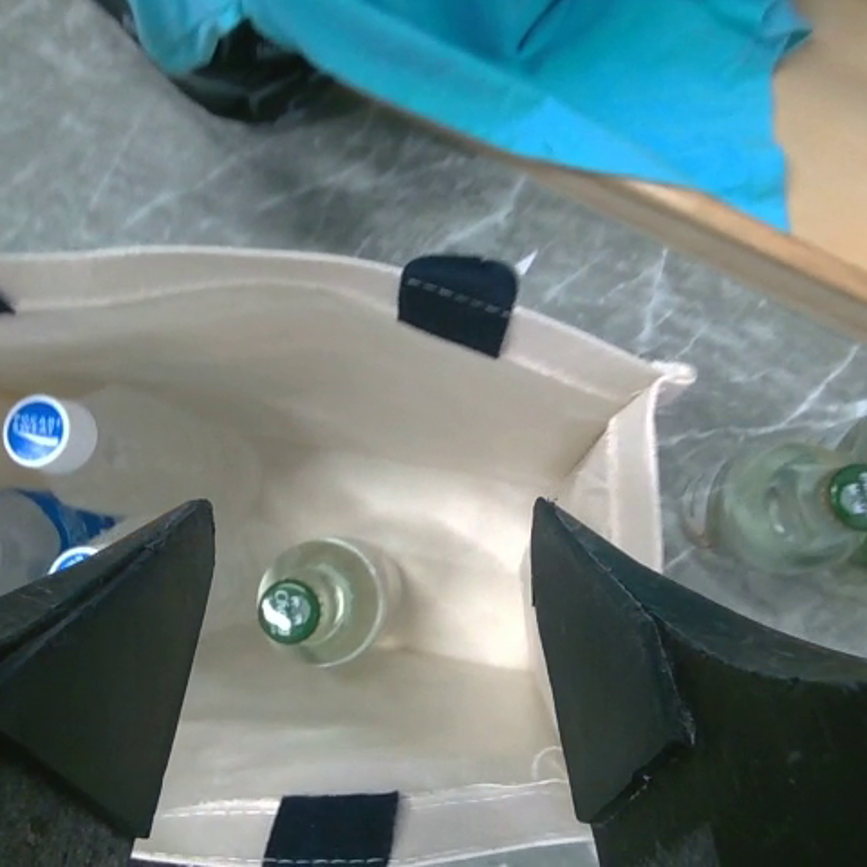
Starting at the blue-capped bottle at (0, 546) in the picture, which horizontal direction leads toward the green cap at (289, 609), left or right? right
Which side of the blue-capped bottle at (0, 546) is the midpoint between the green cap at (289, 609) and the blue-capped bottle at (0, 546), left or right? right
